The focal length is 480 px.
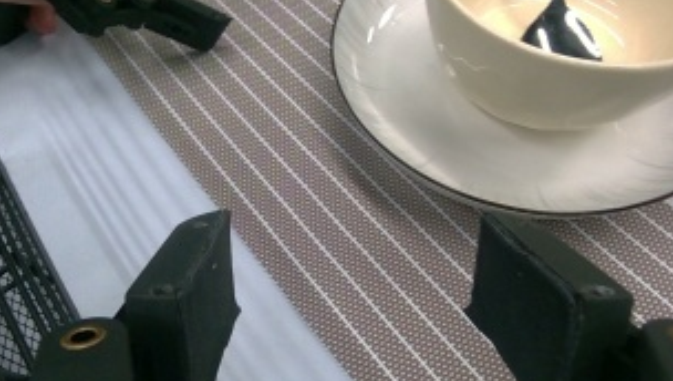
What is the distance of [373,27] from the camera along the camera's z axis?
0.251m

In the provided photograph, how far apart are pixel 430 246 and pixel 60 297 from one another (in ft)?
0.502

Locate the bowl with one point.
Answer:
[601,40]

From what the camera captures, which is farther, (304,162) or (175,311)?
(304,162)

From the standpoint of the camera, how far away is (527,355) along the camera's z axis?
82 millimetres

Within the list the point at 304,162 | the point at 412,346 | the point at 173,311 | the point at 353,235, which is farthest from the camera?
the point at 304,162

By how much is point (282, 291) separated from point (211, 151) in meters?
0.082

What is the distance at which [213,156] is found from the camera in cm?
23.6

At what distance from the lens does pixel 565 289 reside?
72 mm

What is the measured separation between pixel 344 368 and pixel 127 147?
154mm

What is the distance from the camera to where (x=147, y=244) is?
0.701 ft

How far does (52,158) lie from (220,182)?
9.2 centimetres

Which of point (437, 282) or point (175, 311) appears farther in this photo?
point (437, 282)

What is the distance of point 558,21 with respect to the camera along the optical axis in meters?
0.205

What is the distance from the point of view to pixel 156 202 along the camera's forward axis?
0.225 meters

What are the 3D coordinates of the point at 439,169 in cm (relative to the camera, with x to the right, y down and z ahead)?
(4.4, -0.9, 21.2)

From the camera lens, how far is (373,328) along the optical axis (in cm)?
19.0

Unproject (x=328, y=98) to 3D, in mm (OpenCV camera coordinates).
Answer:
(-4, -47, 250)
